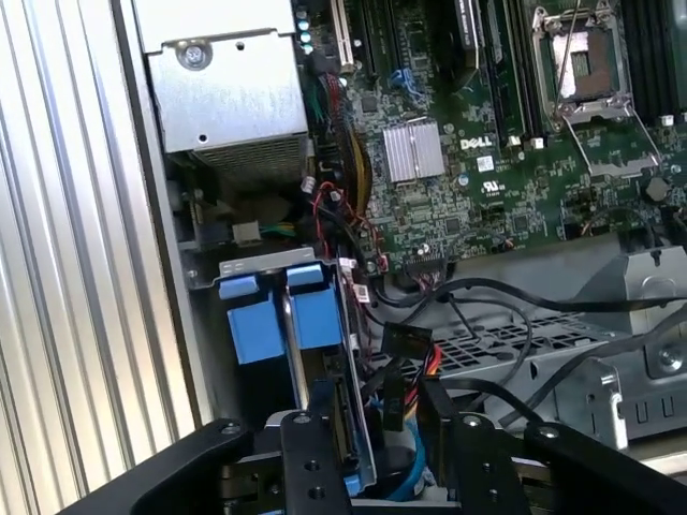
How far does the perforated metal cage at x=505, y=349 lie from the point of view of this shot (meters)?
0.298
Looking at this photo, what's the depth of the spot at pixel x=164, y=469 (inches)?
3.5
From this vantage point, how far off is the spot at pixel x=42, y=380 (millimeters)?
337
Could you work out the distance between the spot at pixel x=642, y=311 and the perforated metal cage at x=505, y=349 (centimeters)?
9.1
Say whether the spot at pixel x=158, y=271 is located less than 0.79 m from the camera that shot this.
yes
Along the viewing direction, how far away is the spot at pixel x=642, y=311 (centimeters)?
27.9
